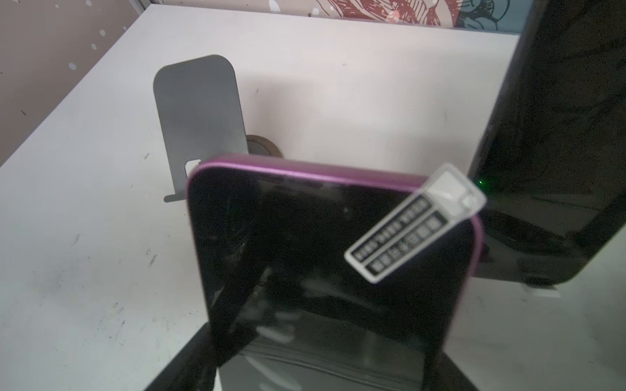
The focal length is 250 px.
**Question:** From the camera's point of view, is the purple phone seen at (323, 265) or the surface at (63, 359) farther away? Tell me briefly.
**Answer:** The surface at (63, 359) is more distant.

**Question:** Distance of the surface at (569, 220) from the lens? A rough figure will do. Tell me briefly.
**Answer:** The camera is 12 centimetres from the surface at (569, 220).

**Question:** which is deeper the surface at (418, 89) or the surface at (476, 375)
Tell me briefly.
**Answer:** The surface at (418, 89), it's more distant.

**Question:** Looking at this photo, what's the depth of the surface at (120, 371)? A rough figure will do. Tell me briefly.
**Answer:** Around 20 centimetres.

